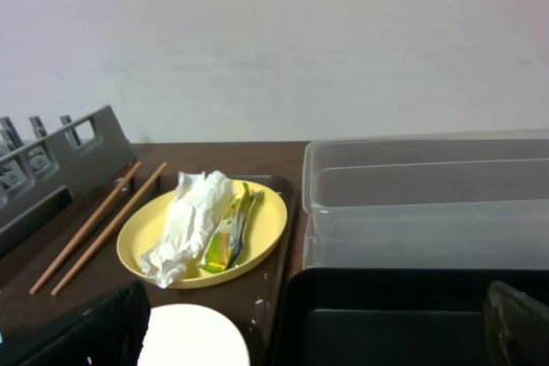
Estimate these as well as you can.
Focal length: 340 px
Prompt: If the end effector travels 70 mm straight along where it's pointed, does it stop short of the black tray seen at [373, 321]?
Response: Yes.

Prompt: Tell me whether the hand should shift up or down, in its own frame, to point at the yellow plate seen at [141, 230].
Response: down

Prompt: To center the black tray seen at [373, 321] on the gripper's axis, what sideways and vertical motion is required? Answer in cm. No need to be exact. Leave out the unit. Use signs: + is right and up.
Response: (+5, -15)

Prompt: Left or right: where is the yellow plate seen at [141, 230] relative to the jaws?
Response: left

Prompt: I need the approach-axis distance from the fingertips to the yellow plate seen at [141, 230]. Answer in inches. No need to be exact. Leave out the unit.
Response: 10

